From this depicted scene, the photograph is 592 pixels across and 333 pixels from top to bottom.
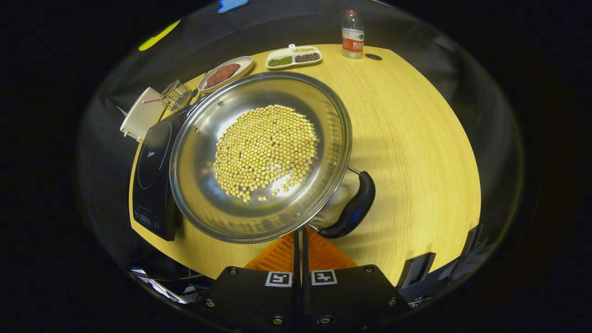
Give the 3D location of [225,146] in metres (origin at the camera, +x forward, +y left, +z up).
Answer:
(0.223, 0.119, 0.045)

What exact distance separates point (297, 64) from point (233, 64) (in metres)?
0.245

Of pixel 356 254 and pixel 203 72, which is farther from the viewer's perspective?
pixel 203 72

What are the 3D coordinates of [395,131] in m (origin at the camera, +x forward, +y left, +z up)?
(0.204, -0.168, 0.075)

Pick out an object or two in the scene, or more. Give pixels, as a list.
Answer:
- pot (203, 203)

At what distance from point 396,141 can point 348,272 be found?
0.738 ft

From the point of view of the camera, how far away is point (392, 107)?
0.219m

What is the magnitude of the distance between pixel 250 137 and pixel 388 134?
0.224 m

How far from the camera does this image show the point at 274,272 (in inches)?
2.52

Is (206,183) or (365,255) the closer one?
(365,255)

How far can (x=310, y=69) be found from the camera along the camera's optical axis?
295 millimetres

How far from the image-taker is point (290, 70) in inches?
12.09

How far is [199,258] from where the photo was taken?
0.650 ft

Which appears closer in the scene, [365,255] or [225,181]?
[365,255]

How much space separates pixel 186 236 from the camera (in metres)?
0.218

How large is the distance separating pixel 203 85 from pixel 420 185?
64.1 cm

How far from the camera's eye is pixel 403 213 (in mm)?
163

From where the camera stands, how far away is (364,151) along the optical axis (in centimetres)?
20.6
